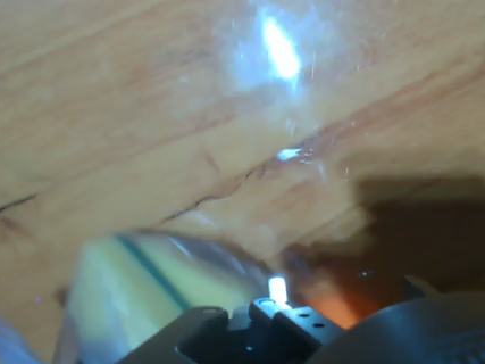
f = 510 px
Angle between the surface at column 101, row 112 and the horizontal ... 0°
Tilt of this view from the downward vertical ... 11°
